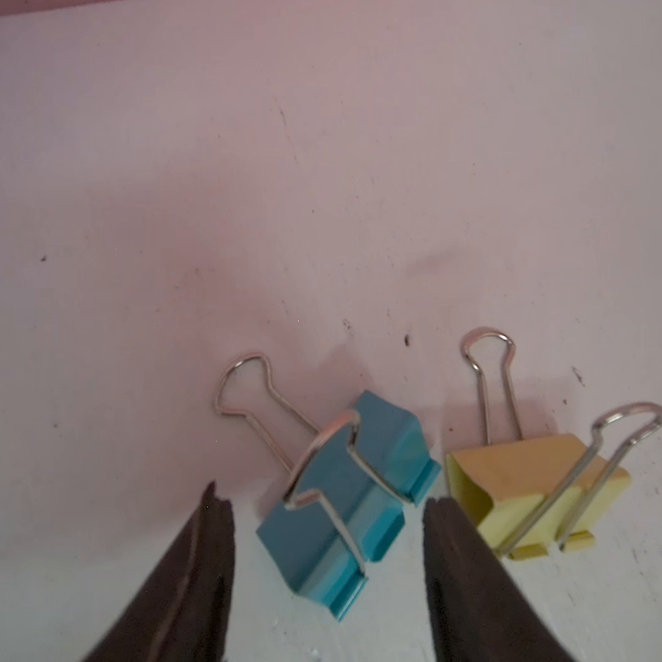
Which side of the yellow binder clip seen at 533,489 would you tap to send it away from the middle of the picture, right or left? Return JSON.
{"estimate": "left"}
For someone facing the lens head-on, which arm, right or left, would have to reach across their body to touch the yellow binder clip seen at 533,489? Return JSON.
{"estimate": "right"}
